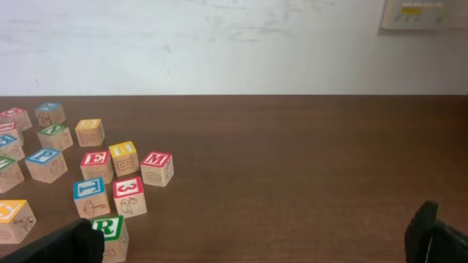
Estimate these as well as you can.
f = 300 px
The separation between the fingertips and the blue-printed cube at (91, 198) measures 27 cm.
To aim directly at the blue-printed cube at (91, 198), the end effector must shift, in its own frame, down.
